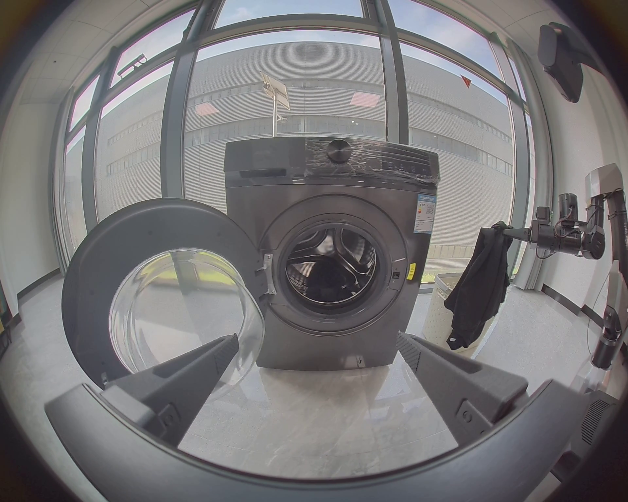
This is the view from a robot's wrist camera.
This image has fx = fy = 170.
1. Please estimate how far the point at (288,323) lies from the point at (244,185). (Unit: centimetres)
roughly 44.3 centimetres
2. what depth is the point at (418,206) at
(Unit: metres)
roughly 0.421 metres
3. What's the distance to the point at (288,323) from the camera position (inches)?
roughly 21.3 inches
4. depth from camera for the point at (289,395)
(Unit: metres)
roughly 0.526 metres
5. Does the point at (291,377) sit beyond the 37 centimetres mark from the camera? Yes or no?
yes
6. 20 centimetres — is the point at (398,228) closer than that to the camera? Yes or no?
no
